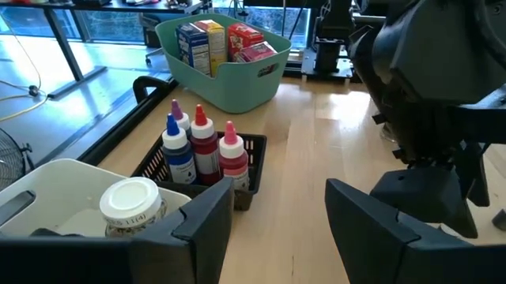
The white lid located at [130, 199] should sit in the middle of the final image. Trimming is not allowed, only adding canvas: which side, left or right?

left

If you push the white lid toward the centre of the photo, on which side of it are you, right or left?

left

